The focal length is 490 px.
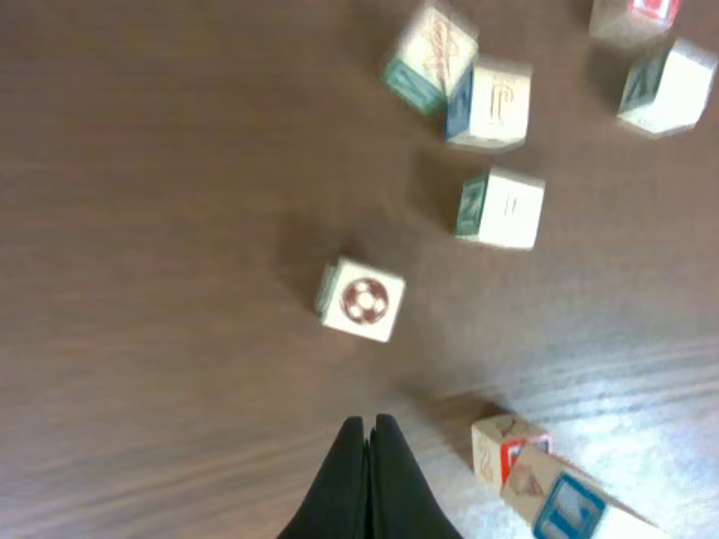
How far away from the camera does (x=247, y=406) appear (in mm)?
237

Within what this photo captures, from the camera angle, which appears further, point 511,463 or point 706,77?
point 706,77

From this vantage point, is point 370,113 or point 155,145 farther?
point 370,113

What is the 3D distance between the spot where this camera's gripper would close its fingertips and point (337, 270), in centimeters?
12.9

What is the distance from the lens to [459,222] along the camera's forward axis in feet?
0.84

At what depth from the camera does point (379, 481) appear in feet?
0.23

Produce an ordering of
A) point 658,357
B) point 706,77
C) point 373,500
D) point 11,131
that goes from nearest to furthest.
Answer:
point 373,500 < point 11,131 < point 706,77 < point 658,357

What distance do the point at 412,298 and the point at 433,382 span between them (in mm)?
47

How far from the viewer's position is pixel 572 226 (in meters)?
0.28

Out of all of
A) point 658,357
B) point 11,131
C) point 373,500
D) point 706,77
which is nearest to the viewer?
point 373,500

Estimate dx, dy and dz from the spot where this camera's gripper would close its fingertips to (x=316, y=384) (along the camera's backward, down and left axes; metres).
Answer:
(-0.149, 0.023, 0.023)

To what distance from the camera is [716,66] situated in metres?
0.30

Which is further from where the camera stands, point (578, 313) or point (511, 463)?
point (578, 313)

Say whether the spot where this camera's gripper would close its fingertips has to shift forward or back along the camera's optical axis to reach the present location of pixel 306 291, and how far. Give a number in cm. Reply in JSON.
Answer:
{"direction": "forward", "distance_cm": 14.7}

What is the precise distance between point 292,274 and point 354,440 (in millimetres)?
164

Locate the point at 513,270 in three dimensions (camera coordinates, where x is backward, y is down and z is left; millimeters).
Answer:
(-267, 0, -85)

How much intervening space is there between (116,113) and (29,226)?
63 mm

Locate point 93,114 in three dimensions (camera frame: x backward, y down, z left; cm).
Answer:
(-21.9, -6.9, 11.9)

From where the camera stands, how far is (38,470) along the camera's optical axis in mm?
217

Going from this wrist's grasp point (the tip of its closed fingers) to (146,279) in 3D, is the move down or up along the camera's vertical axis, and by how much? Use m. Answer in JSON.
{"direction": "up", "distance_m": 0.029}

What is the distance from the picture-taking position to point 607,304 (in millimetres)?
281

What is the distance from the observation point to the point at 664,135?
288 mm

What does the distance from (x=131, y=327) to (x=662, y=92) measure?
293 mm

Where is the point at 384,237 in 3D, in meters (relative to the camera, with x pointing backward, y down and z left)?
(-0.250, -0.016, -0.013)

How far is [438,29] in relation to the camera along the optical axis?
0.22m

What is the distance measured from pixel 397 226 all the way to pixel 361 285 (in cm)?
4.9

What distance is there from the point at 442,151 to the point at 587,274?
11.2 centimetres
